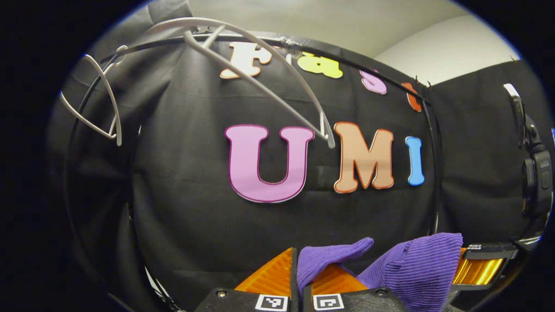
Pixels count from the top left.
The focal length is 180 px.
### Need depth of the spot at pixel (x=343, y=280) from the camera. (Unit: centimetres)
The depth is 7.5 cm.

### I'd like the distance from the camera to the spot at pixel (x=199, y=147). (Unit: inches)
That's 21.2 in.

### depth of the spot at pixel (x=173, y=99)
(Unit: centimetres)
Somewhere near 54.2 cm.

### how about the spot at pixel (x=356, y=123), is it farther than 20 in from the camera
yep

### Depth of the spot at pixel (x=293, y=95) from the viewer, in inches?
Its depth is about 25.3 in.

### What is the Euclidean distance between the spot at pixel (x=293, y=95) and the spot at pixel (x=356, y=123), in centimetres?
Looks like 28.7 cm.

